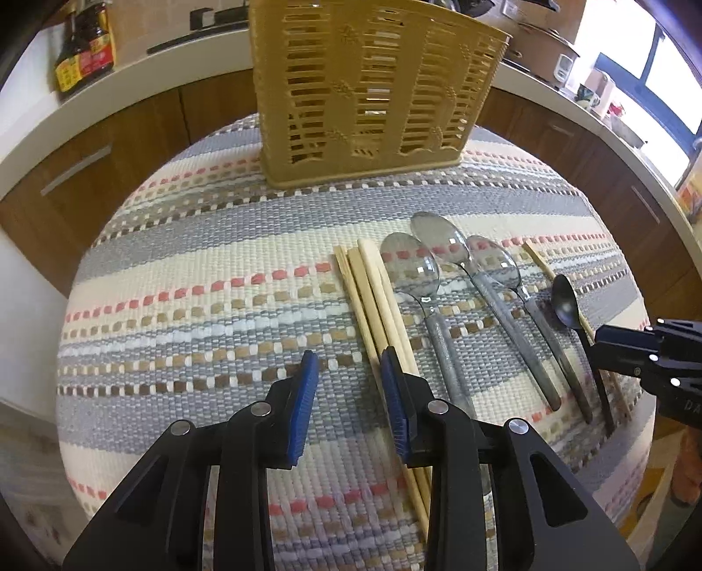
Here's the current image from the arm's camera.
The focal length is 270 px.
i need the depth for the striped woven cloth at (197, 286)
(in centimetres) -> Approximately 14.6 centimetres
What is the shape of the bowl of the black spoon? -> The bowl of the black spoon is oval.
depth from camera for the tan slotted utensil basket at (373, 88)
(in centimetres) -> Approximately 13.7 centimetres
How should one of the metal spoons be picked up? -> It should be grasped gently across the narrow handle.
how far apart the spot at pixel (367, 239) and the spot at pixel (411, 224)
(in centimetres) -> Approximately 4.0 centimetres
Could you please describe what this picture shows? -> The picture shows a robotic gripper above a table covered with a striped woven cloth, on which chopsticks, several spoons and a slotted plastic basket are arranged in a kitchen.
Check which of the spot at pixel (395, 75) and the black spoon at (566, 301) is farther from the camera. -> The black spoon at (566, 301)
